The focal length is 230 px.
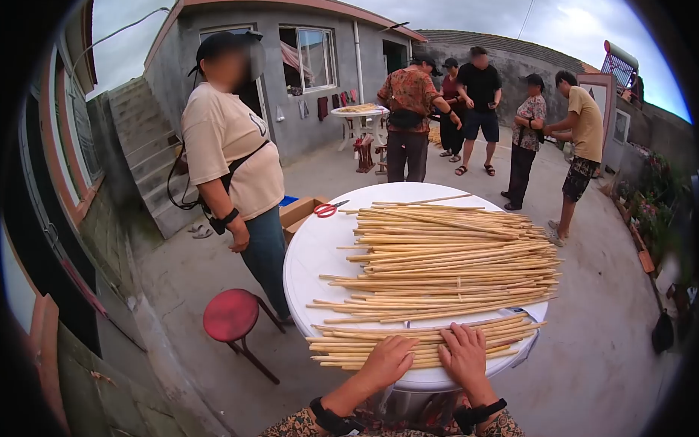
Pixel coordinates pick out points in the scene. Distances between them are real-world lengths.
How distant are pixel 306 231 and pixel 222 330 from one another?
542 millimetres

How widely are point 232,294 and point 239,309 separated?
0.322ft

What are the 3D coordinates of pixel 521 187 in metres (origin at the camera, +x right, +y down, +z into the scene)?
(1.862, -0.358, 2.002)

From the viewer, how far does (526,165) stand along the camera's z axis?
6.152 feet

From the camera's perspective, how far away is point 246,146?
2.374 feet

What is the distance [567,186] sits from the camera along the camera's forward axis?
1.388m

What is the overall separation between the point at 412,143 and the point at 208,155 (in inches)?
60.66

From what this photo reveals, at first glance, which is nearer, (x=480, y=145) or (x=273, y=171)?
(x=273, y=171)

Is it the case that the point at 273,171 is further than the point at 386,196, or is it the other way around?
the point at 386,196

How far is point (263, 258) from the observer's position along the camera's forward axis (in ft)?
3.142

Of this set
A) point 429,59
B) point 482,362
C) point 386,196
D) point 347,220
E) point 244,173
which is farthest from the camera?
point 429,59

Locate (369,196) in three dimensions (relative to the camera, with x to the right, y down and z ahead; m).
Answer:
(0.084, -0.095, 0.993)

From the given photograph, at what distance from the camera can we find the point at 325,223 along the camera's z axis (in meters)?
0.867

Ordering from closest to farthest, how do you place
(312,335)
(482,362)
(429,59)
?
(482,362) → (312,335) → (429,59)

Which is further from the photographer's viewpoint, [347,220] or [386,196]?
[386,196]

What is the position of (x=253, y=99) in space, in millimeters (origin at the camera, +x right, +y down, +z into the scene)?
(-1271, -1585, 2603)

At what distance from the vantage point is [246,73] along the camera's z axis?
2.262 m

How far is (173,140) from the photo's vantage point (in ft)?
7.244

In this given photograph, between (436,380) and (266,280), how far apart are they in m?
0.869

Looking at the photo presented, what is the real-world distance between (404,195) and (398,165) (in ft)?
3.636

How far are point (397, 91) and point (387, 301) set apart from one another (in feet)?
5.150

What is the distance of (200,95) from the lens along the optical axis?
560 mm

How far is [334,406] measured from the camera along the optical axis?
0.960 ft
